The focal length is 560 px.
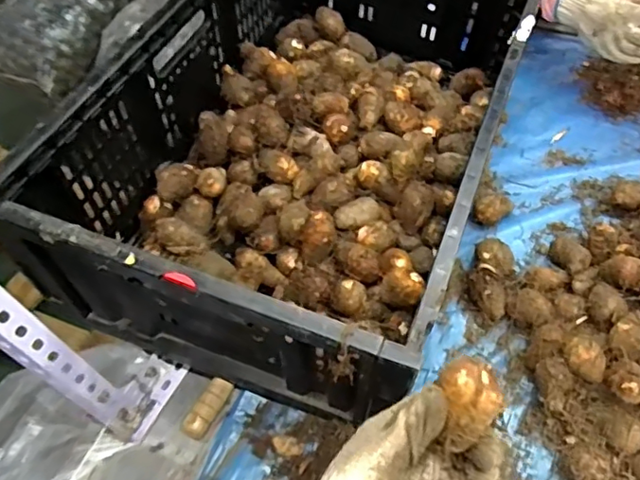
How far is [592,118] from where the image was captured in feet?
2.717

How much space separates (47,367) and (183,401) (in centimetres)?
18.5

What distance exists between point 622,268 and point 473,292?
6.75 inches

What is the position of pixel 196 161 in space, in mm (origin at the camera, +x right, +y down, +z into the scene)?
(-157, -105, 767)

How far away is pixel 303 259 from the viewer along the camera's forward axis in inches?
26.39

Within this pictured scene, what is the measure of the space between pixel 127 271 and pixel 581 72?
0.769m

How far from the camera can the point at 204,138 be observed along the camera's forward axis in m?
0.732

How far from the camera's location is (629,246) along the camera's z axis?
627 millimetres

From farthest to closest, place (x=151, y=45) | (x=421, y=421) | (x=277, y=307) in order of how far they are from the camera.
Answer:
(x=151, y=45) → (x=277, y=307) → (x=421, y=421)

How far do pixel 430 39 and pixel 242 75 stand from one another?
0.291 meters

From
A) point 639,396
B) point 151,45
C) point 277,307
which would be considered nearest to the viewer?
point 277,307

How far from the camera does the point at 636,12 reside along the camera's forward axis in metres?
0.688

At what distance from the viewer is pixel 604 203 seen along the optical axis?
719 mm

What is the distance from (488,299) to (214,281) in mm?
342

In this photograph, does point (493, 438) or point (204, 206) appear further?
point (204, 206)

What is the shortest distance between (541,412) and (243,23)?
635 mm

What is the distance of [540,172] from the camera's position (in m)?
0.783

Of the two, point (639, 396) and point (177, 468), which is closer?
point (639, 396)

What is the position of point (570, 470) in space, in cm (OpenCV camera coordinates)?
(24.7, 22.5, 52.7)

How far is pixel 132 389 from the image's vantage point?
0.656 meters

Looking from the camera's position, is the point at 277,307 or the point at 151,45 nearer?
the point at 277,307

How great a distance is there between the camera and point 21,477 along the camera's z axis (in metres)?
0.793

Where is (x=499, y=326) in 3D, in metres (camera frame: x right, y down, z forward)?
(0.217, 0.102, 0.648)
